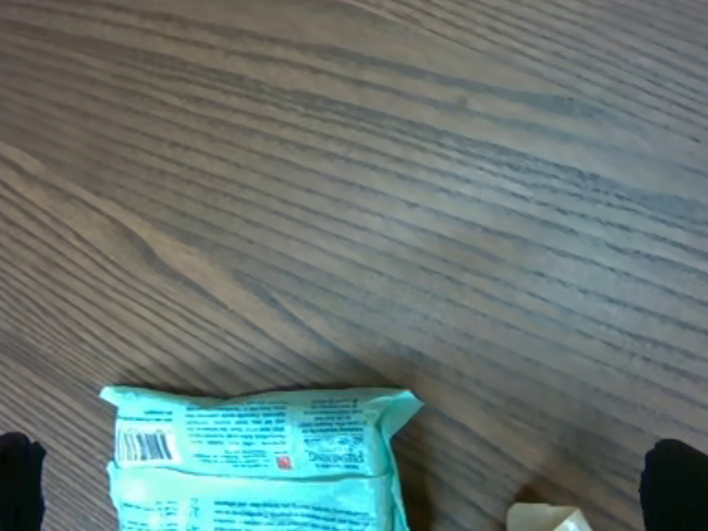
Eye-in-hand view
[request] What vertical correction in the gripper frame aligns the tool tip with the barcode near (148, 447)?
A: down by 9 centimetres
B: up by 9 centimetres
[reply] A
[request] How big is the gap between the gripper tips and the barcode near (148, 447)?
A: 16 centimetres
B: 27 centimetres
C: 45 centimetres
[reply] A
